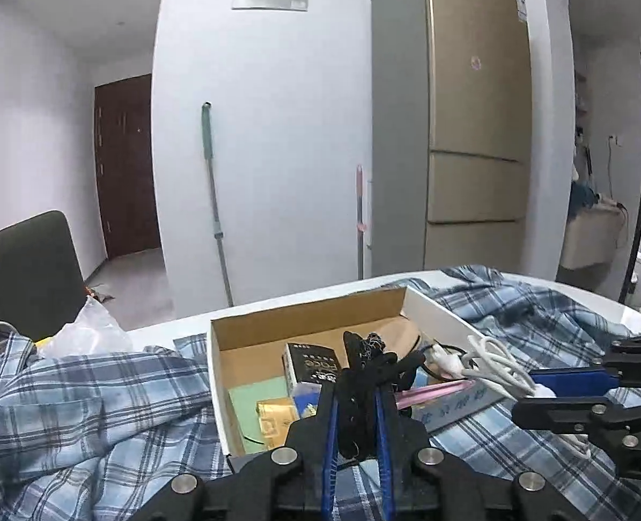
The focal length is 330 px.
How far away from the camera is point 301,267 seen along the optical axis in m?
1.498

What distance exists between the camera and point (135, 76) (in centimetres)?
297.4

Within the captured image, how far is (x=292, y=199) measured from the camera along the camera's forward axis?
140.3cm

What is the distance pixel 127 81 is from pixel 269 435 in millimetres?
4229

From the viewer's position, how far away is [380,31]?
1.176 m

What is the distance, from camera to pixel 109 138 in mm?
3098

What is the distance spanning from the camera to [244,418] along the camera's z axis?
0.233 metres

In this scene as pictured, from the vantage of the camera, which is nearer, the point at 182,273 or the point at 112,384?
the point at 112,384

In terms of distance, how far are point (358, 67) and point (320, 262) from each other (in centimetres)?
92.8

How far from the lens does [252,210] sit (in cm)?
136.1

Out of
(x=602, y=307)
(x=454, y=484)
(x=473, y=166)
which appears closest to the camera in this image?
(x=454, y=484)

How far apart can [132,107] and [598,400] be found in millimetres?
4228

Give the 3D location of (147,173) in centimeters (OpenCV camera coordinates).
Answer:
(-200.9, -105.6, 336.2)

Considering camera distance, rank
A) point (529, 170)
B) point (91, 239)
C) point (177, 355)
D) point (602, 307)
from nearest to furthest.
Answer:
1. point (177, 355)
2. point (602, 307)
3. point (529, 170)
4. point (91, 239)

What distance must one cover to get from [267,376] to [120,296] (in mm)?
2722

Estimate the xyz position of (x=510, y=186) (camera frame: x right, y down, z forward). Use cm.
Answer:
(73.4, -31.8, 112.8)

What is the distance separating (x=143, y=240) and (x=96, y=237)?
2.005ft

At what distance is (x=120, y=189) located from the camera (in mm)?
3311

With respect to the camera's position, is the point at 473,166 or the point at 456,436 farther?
the point at 473,166

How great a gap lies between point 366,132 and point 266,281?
31.82 inches

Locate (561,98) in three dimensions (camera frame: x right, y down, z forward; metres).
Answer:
(1.142, -0.869, 1.169)

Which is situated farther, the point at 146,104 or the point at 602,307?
the point at 146,104

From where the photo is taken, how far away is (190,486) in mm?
63
